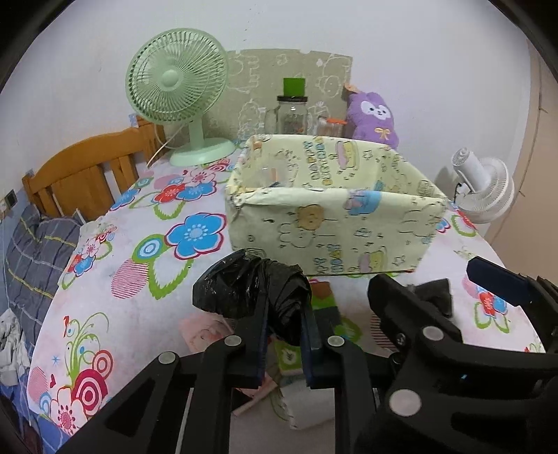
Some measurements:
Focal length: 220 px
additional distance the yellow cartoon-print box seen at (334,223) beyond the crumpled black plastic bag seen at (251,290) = 0.034 m.
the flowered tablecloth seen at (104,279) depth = 0.201 m.
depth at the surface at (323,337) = 0.078 m.
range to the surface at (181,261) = 0.228 m.
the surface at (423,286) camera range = 0.147 m.
